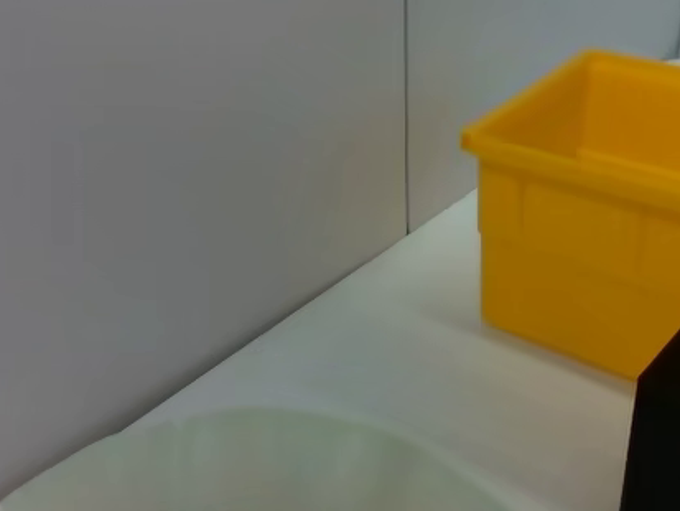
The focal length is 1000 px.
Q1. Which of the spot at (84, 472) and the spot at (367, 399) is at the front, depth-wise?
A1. The spot at (84, 472)

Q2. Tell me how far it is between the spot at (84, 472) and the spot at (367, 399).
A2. 0.154 meters

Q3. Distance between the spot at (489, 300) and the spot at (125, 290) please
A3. 0.193 meters

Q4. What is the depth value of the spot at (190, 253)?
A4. 0.497 meters

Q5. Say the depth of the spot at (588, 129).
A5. 0.589 meters

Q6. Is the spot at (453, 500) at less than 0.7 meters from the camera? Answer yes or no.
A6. Yes

